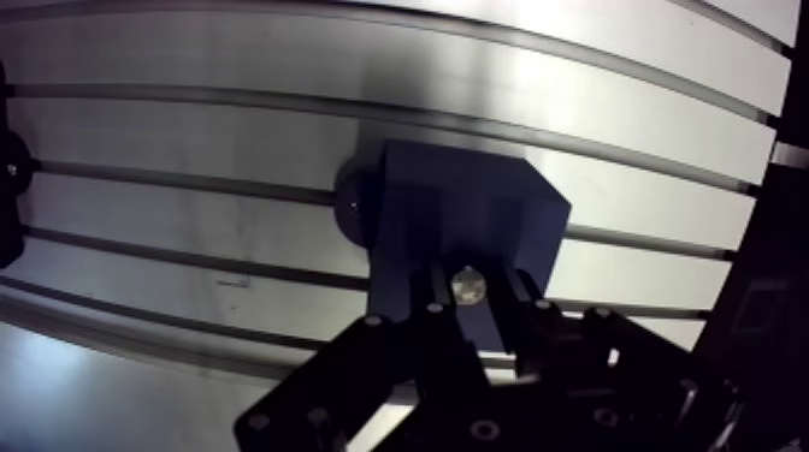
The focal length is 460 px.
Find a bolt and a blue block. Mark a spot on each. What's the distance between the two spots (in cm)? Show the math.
Bolt: pixel (466, 283), depth ≈ 17.9 cm
Blue block: pixel (465, 222), depth ≈ 17.7 cm
Difference across the image ≈ 2.4 cm
Depth difference = 17.9 − 17.7 = 0.2 cm
Distance = √(difference across the image² + depth difference²) = √(2.4² + 0.2²) = 2.4 cm
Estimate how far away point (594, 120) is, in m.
0.228
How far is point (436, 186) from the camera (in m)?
0.172
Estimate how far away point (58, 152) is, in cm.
23.3
